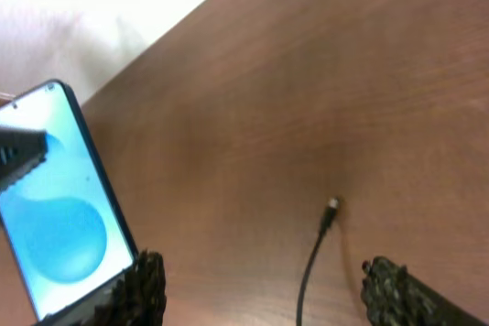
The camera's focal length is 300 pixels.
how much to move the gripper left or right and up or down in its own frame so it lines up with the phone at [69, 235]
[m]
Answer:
The gripper should go 0.128 meters left and 0.051 meters down.
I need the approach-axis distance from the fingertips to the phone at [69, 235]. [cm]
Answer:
Roughly 7.8 centimeters ahead of the tips.
